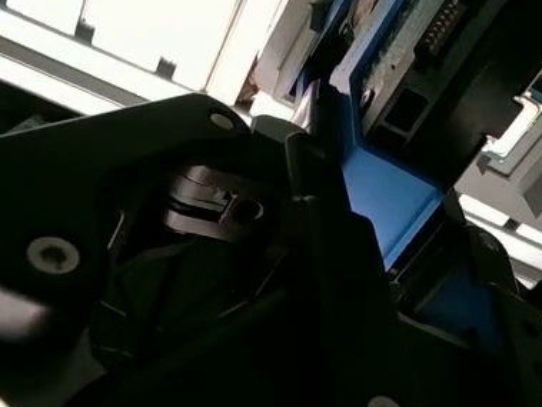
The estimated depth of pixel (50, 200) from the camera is 7.7 centimeters.
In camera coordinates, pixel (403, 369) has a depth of 7.3 centimeters.
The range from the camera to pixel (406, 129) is 11.7 centimeters.
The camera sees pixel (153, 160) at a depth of 9.4 centimeters.
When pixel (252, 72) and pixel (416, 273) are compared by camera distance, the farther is pixel (252, 72).
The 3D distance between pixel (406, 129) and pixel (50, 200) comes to 7.2 centimeters.
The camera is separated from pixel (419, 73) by 11.3 centimeters.
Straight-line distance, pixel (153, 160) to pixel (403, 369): 5.1 centimeters.
